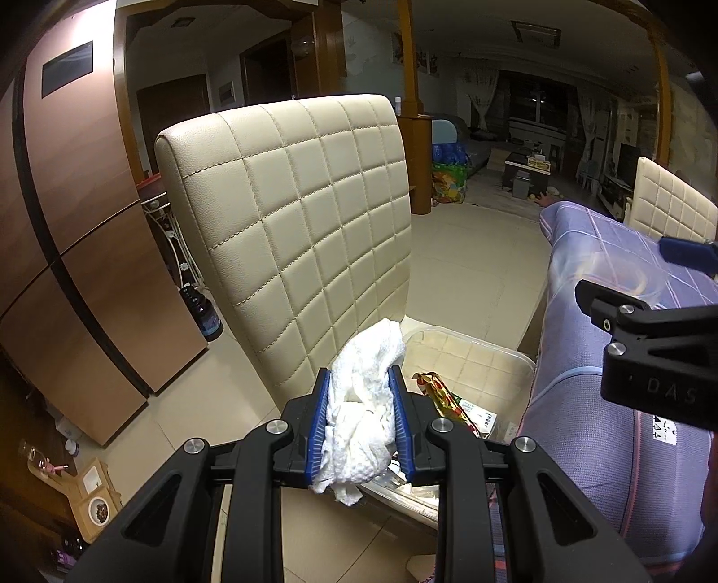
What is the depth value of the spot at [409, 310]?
about 139.2 cm

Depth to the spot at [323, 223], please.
about 33.9 cm

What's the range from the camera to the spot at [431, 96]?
about 343.5 cm

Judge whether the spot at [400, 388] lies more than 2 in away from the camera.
yes

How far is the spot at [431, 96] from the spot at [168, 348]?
about 478.7 cm

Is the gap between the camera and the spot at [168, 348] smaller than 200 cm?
yes

